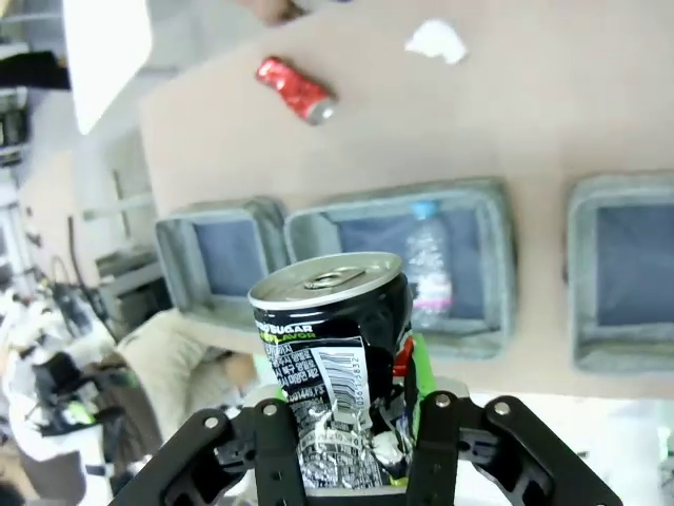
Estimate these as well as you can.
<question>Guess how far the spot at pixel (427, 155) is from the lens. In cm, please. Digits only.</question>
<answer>48.5</answer>
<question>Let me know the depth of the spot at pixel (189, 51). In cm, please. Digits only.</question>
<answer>178.2</answer>
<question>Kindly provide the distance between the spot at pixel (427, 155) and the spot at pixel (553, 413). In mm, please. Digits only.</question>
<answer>564</answer>
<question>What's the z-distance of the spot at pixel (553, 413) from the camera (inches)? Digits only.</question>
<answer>25.3</answer>
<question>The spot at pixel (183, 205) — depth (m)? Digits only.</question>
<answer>0.772</answer>
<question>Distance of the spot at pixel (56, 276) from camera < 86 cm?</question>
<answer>no</answer>
